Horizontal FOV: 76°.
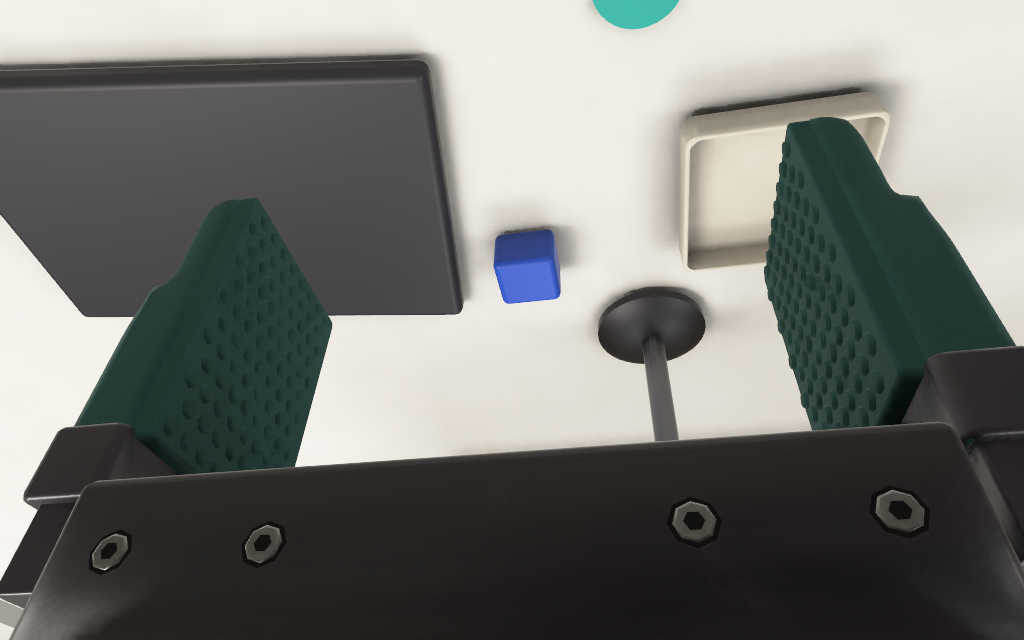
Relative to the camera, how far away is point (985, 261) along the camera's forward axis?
556 mm

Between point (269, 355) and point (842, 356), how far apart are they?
3.79 inches

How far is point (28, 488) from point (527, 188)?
1.477 ft

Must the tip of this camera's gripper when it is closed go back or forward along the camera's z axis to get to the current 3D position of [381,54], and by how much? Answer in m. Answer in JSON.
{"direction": "forward", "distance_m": 0.301}

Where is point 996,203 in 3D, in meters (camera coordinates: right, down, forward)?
(0.377, -0.091, 0.510)

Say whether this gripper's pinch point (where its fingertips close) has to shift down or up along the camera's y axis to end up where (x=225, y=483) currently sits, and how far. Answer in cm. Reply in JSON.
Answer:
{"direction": "down", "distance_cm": 3.4}

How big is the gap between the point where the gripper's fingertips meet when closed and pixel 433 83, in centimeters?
35.2

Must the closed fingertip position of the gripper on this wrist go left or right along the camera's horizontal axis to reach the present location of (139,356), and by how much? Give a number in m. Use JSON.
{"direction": "left", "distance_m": 0.058}

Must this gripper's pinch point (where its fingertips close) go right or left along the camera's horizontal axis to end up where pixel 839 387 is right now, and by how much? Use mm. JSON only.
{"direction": "right", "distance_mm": 45}

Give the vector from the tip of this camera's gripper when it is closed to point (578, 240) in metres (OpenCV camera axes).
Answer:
(0.054, -0.051, 0.420)

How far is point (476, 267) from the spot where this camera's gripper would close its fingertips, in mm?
450

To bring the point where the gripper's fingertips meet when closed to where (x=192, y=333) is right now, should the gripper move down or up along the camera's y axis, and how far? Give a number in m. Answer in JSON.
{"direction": "down", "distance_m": 0.018}

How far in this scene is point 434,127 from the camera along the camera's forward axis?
451 millimetres

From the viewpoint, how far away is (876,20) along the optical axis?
40.6 centimetres

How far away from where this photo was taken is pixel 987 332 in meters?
0.075

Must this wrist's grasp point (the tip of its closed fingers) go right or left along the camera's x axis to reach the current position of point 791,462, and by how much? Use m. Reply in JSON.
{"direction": "right", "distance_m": 0.025}

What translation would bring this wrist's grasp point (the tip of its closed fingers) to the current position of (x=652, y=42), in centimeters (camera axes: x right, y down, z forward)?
(8.8, -16.2, 29.0)

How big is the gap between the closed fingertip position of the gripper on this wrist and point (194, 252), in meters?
0.060

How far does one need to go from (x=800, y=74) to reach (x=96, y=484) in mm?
467

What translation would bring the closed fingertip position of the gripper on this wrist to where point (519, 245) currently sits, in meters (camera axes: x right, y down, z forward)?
(0.004, -0.044, 0.400)
